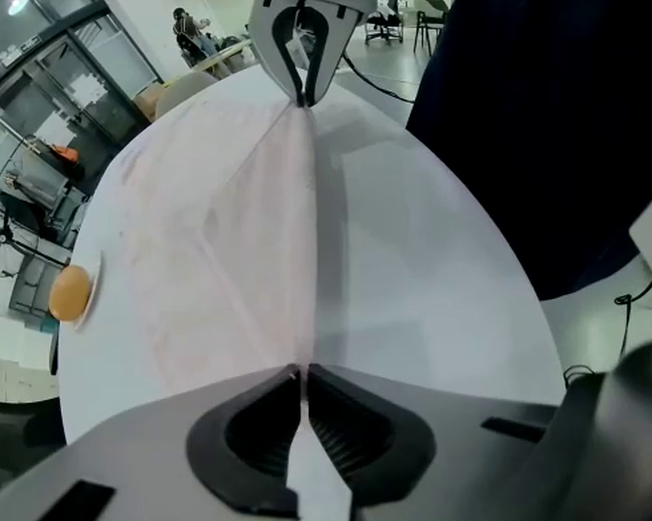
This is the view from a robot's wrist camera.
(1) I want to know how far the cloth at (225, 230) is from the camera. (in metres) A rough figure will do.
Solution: around 0.19 m
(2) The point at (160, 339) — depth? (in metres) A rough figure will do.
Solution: around 0.15 m
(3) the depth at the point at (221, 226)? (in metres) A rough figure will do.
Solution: around 0.19 m
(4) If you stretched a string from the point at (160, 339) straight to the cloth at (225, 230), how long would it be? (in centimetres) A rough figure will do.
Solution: around 13 cm
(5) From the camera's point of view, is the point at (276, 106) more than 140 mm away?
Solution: yes
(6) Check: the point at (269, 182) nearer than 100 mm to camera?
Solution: no
